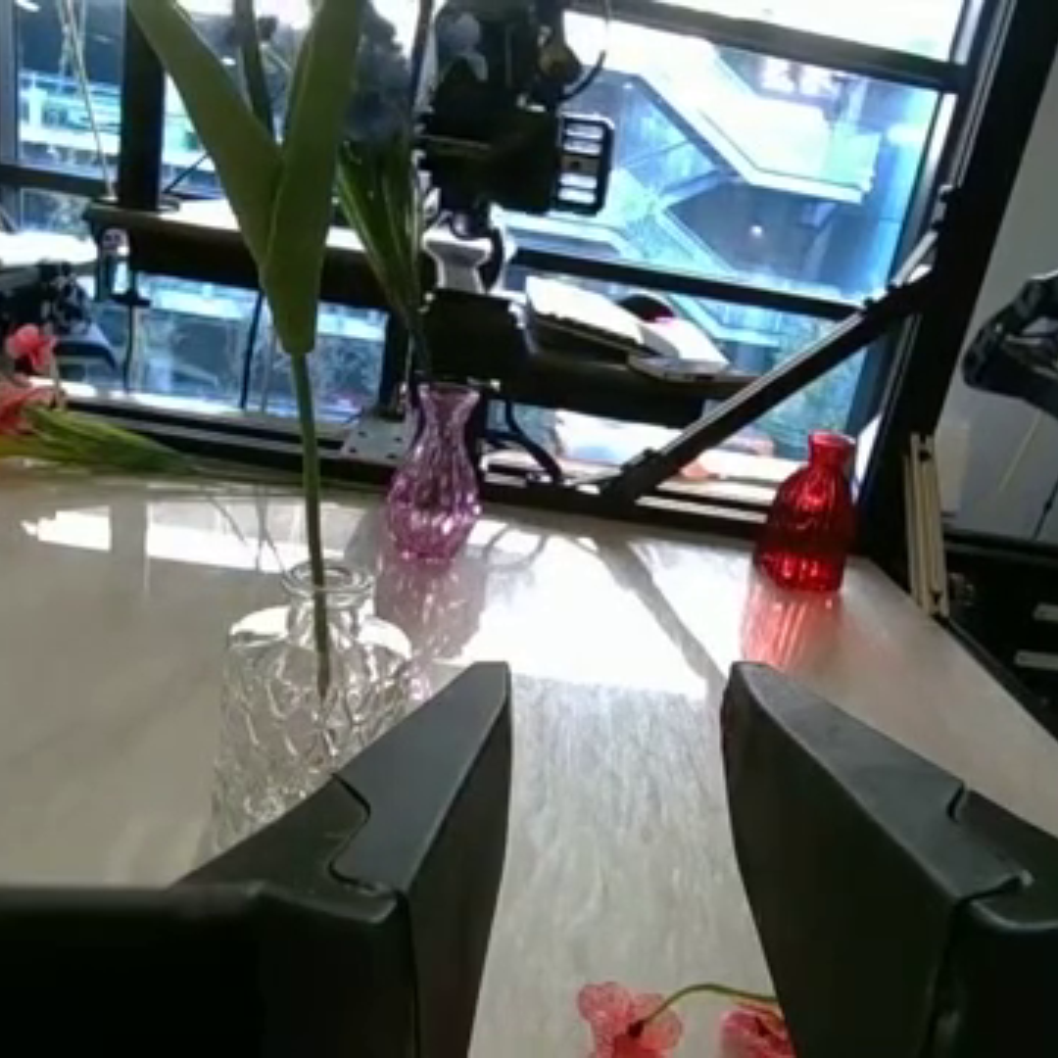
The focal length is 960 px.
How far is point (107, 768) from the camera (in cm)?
37.9
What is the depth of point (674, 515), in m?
0.799
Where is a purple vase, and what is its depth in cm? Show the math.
Position in the image: (439, 483)
Edges: (433, 383), (433, 559)
Size in pixels = 559 - 383 = 176 px
True size: about 11.4 cm
Distance from the camera = focal length * true size / size in pixels = 960 * 11.4 / 176 = 62.2 cm
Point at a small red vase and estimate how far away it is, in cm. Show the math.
Position in the image: (803, 545)
Edges: (792, 589), (836, 433)
Size in pixels = sqrt((836 - 792)^2 + (589 - 433)^2) = 162 px
True size: about 12.0 cm
Distance from the camera = focal length * true size / size in pixels = 960 * 12.0 / 162 = 71.1 cm
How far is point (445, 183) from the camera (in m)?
0.598
